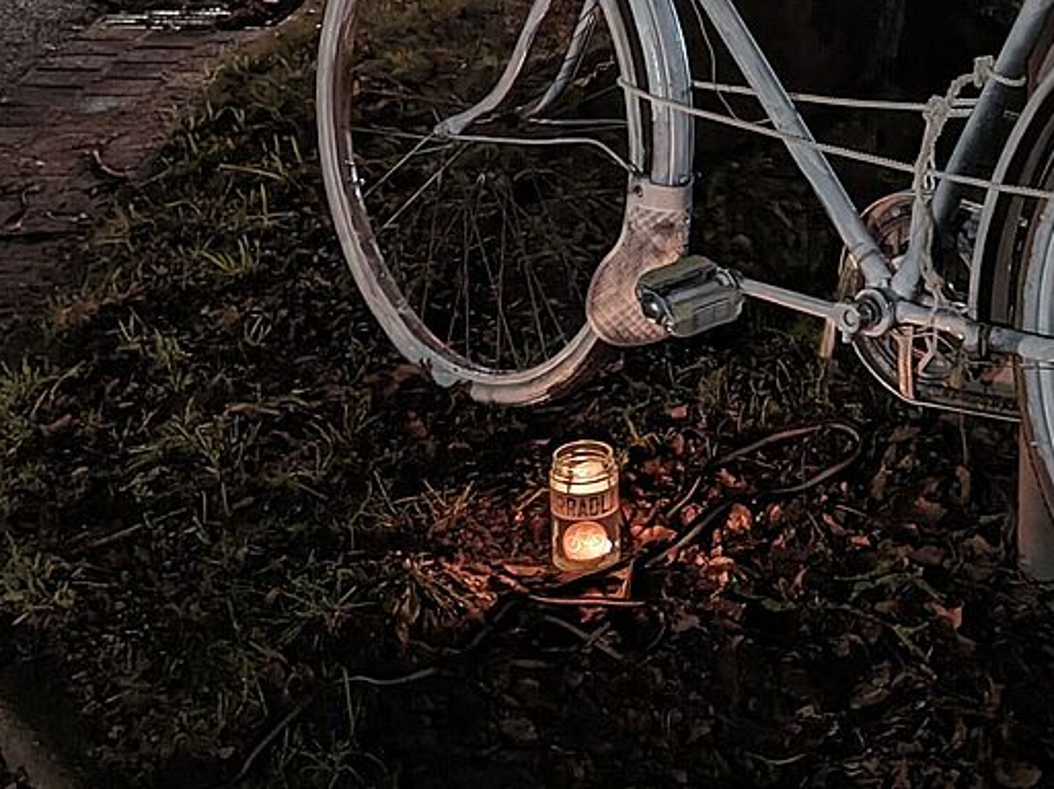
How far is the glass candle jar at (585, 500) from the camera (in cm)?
354.7
